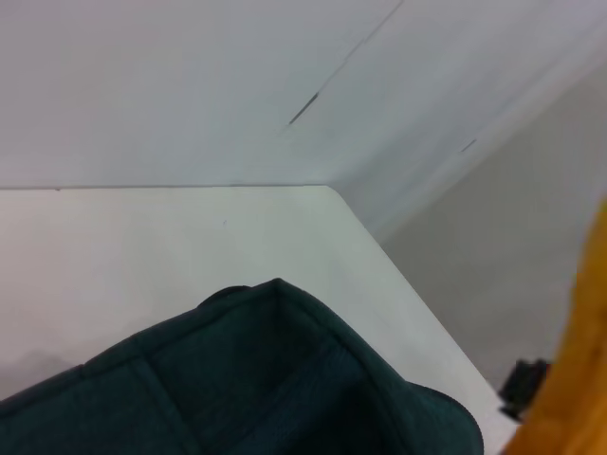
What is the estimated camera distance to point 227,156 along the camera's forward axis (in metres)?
0.580

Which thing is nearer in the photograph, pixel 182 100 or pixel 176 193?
pixel 182 100

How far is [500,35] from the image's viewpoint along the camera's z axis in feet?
2.454

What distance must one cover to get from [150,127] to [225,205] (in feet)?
0.580

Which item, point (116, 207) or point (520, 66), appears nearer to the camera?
point (116, 207)

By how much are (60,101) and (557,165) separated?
127.0 centimetres

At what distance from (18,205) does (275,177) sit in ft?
1.119

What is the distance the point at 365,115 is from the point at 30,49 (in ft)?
1.475

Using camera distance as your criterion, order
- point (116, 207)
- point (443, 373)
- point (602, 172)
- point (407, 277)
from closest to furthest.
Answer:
point (116, 207) < point (443, 373) < point (602, 172) < point (407, 277)

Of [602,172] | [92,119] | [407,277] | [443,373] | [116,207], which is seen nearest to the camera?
[92,119]

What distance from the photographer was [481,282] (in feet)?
4.897

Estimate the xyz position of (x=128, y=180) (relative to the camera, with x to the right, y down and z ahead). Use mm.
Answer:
(-148, -43, 506)

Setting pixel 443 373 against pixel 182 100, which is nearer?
pixel 182 100

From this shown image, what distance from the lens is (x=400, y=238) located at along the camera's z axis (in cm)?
157.7

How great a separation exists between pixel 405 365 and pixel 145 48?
0.469 m

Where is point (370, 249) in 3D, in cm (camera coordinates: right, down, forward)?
(10.4, 2.8, 82.6)

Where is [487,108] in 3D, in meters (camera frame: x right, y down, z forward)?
(0.338, -0.216, 1.032)

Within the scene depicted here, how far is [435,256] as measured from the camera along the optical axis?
1540 millimetres

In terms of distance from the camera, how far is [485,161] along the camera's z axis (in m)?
1.457

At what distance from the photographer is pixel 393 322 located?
73.1 centimetres

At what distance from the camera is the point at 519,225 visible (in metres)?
1.435

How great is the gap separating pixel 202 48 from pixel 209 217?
0.209 metres

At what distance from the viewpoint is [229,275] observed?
54.7cm
